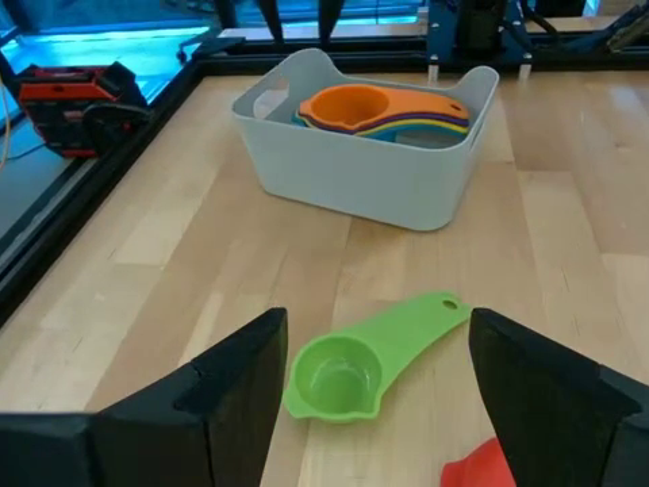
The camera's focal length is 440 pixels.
down or up in the image to bring the gripper closer to the green cup?
down
Is it true that advancing the gripper 15 inches would make its fingertips undershoot the pale grey basket at <394, 183>? Return a boolean.
false
Is the gripper's aim off from the pale grey basket at <394, 183> by more than 0.71 inches? Return a boolean.
true
